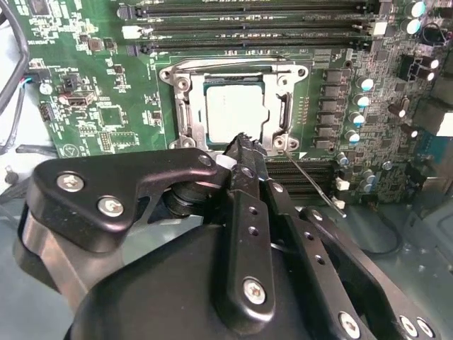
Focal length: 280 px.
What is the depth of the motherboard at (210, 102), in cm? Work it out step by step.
Actual size ~ 28.6 cm
Endpoints: (39, 102), (448, 102)
Apparent size = 448 - 39 = 409 px
Depth = focal length * actual size / apparent size = 280 * 28.6 / 409 = 19.6 cm
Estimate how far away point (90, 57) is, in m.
0.19
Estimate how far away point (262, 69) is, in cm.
19.2
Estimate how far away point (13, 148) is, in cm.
23.8
